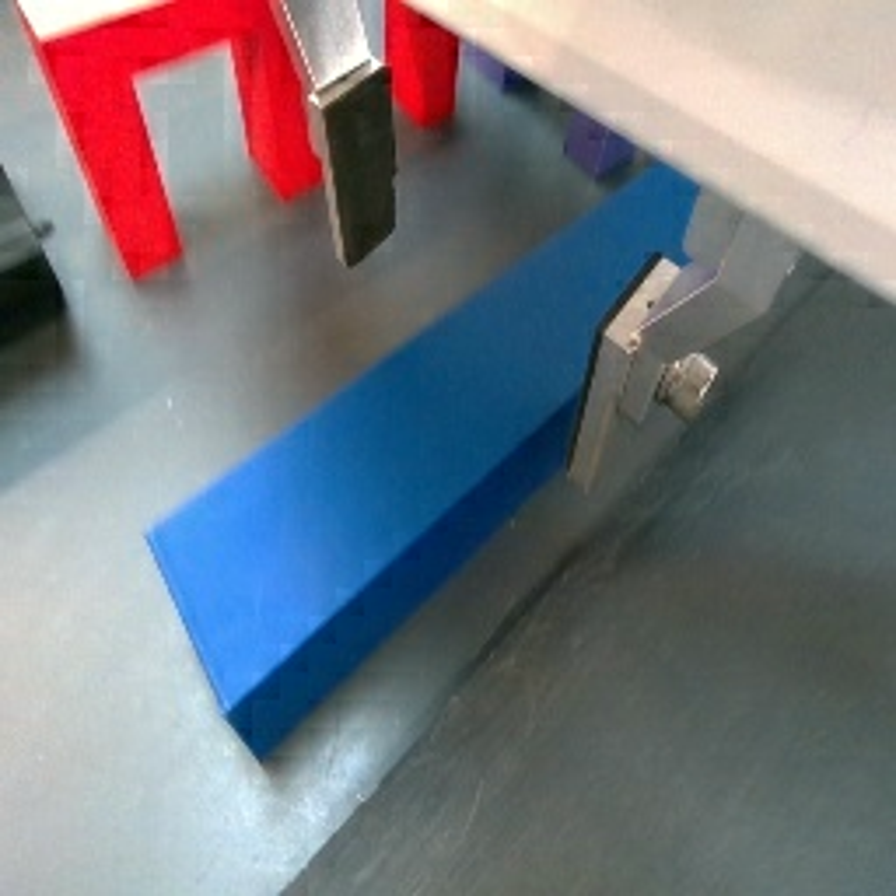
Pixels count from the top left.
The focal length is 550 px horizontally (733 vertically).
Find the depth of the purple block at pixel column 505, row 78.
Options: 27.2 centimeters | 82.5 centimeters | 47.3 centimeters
27.2 centimeters
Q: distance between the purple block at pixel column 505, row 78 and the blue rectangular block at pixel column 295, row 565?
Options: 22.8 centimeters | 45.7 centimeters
22.8 centimeters
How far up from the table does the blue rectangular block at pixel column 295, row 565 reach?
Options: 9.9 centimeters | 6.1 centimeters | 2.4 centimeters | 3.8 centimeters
3.8 centimeters
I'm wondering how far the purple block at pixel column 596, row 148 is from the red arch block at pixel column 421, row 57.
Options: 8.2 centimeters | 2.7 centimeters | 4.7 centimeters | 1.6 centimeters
8.2 centimeters
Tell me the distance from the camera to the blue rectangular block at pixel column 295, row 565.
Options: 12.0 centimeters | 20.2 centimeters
12.0 centimeters
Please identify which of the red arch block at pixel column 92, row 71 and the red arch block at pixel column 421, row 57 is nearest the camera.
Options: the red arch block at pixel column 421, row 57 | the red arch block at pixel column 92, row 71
the red arch block at pixel column 92, row 71
